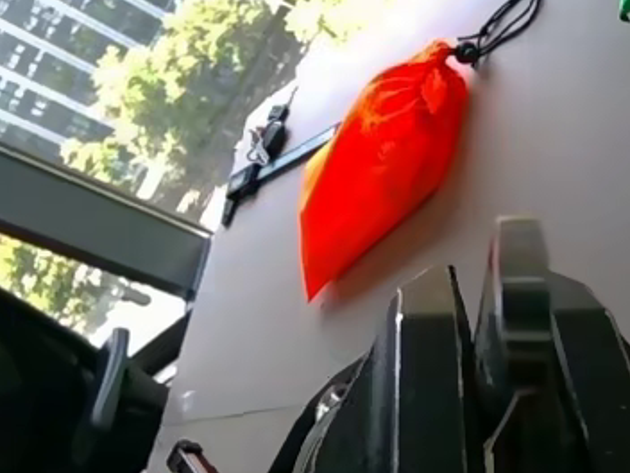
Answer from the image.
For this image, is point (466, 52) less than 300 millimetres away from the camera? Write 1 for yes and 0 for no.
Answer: 0
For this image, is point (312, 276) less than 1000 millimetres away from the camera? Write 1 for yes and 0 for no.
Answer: 1
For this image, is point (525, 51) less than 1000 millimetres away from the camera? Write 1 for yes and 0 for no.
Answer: 1
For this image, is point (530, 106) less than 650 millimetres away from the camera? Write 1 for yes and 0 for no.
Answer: 1
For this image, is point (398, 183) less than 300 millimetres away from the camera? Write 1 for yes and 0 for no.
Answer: 0
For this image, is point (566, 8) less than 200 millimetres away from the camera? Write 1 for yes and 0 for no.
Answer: 0
